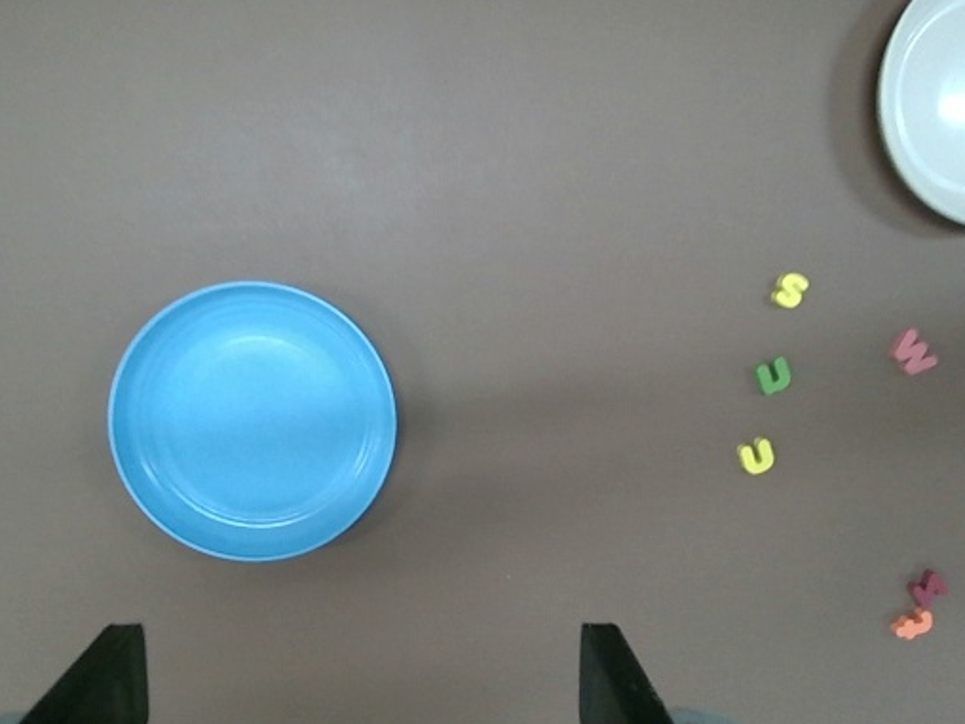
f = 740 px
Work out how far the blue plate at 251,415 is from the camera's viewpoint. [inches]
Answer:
That's 20.7 inches.
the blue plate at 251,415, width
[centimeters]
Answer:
Roughly 19.7 centimeters.
